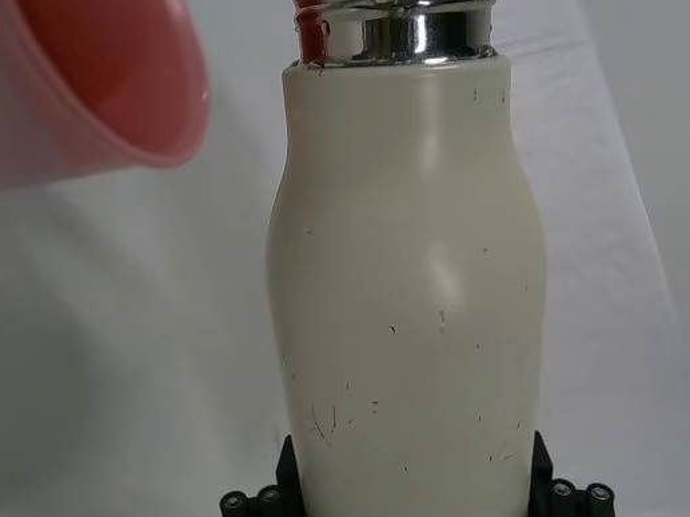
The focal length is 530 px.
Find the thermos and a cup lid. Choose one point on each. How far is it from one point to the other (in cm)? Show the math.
Thermos: pixel (407, 309), depth: about 10.8 cm
Cup lid: pixel (75, 63), depth: about 14.7 cm
Difference across the image: about 11.4 cm
Depth difference = 14.7 - 10.8 = 3.9 cm
Total distance = sqrt(difference across the image^2 + depth difference^2) = sqrt(11.4^2 + 3.9^2) = 12.0 cm
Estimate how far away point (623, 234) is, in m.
0.523
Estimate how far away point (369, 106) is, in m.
0.099
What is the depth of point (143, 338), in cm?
22.6
